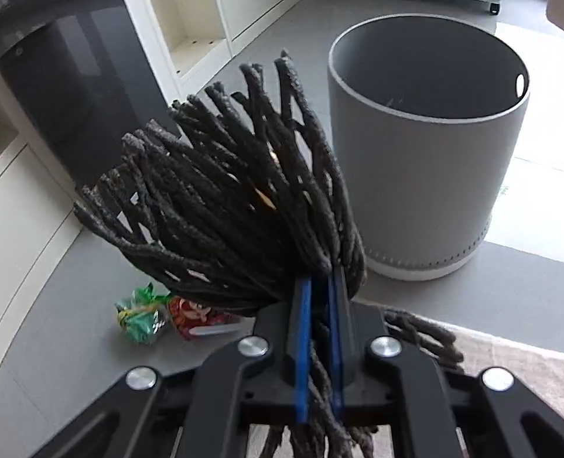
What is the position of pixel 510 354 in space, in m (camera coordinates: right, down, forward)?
(0.291, 0.175, 0.382)

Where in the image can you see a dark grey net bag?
[235,189]

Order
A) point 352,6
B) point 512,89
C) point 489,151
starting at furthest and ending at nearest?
point 352,6 > point 512,89 > point 489,151

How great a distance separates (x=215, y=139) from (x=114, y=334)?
524 mm

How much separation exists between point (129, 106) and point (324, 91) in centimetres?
41.9

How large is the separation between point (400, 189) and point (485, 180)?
90 millimetres

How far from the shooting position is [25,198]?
518mm

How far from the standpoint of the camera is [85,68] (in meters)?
0.484

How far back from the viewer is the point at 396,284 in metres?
0.482

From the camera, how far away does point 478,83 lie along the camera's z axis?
38.7 cm

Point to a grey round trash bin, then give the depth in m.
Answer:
(423, 147), 0.285 m

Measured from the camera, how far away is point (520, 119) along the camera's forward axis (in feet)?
0.895

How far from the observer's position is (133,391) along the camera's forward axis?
6.7cm

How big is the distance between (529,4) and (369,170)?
1251 millimetres

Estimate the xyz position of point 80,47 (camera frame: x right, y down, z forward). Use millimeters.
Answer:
(-335, -276, 459)

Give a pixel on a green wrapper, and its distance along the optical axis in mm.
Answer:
[139,315], 467 mm

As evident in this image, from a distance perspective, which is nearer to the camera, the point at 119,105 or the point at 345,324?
the point at 345,324

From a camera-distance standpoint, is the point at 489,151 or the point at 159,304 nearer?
the point at 489,151

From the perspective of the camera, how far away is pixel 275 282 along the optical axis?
12.0 centimetres

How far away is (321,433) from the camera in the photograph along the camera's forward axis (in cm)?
10.8
